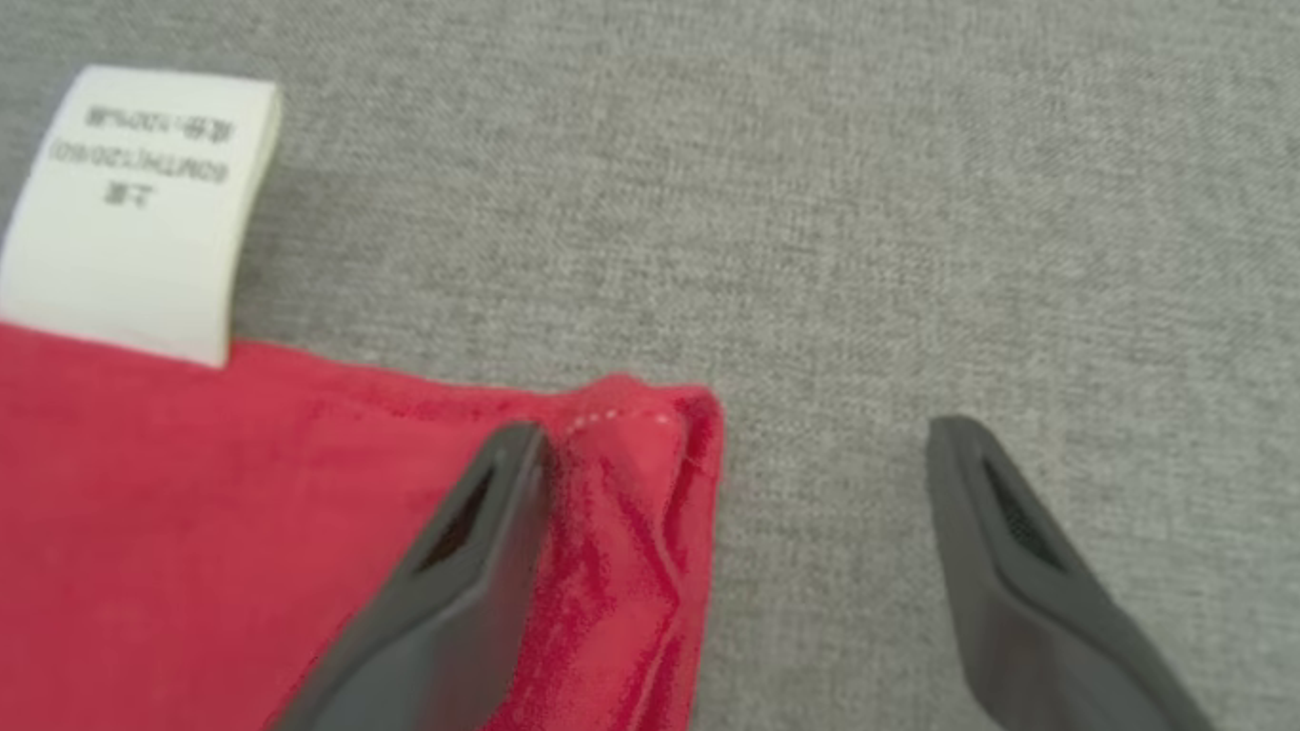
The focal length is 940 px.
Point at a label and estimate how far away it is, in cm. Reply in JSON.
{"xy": [141, 214], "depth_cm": 10.0}
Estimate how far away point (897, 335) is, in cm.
11.8
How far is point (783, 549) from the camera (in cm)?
10.5
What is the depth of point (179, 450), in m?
0.102
